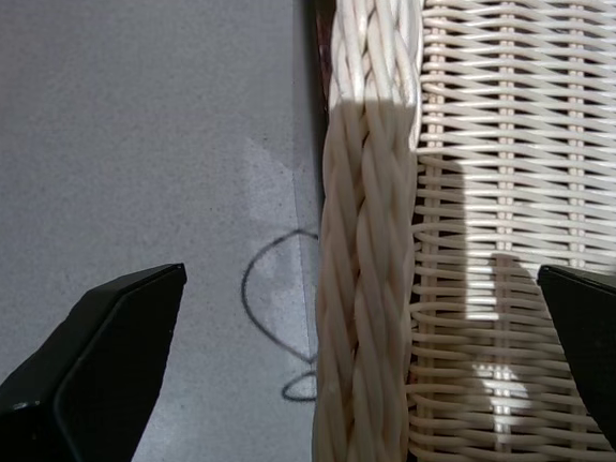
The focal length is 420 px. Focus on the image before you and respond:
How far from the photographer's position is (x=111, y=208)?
1.812 feet

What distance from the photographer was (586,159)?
0.502 feet

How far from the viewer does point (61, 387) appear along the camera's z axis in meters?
0.064

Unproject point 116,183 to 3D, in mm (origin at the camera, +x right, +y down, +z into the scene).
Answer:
(-252, -62, 555)

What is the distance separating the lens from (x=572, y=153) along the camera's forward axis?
0.152 m

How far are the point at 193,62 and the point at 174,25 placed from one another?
62 mm

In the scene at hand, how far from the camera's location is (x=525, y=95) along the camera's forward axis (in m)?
0.154

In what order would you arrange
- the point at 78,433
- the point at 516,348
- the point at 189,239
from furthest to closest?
the point at 189,239, the point at 516,348, the point at 78,433

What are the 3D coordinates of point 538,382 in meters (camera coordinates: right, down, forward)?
(0.079, 0.052, 0.140)

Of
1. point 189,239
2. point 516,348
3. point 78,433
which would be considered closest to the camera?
point 78,433

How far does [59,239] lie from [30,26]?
31.3 cm

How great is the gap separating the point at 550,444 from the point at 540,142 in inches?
4.14

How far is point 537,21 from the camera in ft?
0.513

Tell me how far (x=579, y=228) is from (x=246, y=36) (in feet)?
1.650

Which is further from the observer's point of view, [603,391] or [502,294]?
[502,294]

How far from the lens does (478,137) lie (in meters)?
0.153

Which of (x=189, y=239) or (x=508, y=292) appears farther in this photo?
(x=189, y=239)

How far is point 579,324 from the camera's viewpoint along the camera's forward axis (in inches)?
3.50

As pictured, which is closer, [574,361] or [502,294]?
[574,361]

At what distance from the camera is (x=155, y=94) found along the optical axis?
1.835 feet

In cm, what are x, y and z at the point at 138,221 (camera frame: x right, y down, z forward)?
(-21.8, -1.2, 54.5)

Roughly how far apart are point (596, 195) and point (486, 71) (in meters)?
0.060

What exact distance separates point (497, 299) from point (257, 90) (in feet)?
1.509
